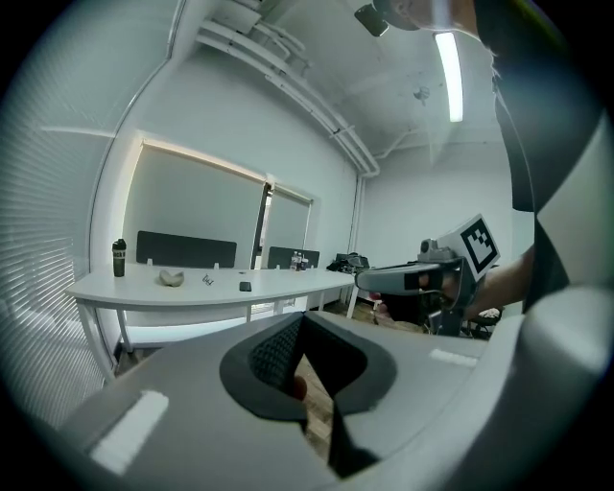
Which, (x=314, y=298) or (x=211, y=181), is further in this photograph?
(x=314, y=298)

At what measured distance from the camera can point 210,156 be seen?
1.122 meters

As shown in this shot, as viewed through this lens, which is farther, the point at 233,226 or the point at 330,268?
the point at 330,268

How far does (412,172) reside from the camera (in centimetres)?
235.2

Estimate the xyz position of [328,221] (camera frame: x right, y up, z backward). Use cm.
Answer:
(36.1, 35.7, -227.5)

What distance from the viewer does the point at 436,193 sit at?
201.2cm

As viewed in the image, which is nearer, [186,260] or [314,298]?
[186,260]

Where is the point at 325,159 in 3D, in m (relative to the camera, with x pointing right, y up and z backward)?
(0.324, 1.374, -2.174)

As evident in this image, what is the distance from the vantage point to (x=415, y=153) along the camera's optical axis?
2.306 meters

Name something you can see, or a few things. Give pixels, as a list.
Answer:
- glasses case [173,279]

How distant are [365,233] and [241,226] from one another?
7.833 feet

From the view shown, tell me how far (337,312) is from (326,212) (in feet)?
5.433

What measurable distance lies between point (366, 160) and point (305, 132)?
1481mm

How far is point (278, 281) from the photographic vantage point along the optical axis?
3.773 ft

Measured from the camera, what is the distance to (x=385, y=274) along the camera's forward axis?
0.151 metres

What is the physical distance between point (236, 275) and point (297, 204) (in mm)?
1338

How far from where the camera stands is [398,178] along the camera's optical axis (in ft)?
8.314

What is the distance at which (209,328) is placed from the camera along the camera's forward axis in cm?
119.9
